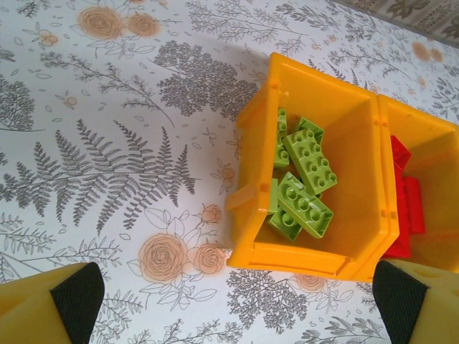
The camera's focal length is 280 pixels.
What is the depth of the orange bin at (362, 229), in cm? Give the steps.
True size ~ 17.9 cm
Edges: (306, 273), (328, 76)
Apparent size = sqrt((328 - 306)**2 + (273 - 76)**2) = 198 px
Distance = focal length * true size / apparent size = 280 * 17.9 / 198 = 25.3 cm
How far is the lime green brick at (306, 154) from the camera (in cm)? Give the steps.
True size ~ 6.1 cm
Edges: (296, 133), (324, 189)
Apparent size = sqrt((324 - 296)**2 + (189 - 133)**2) = 63 px
Distance = focal length * true size / apparent size = 280 * 6.1 / 63 = 27.1 cm
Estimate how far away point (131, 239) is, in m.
0.23
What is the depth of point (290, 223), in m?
0.27
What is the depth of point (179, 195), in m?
0.26
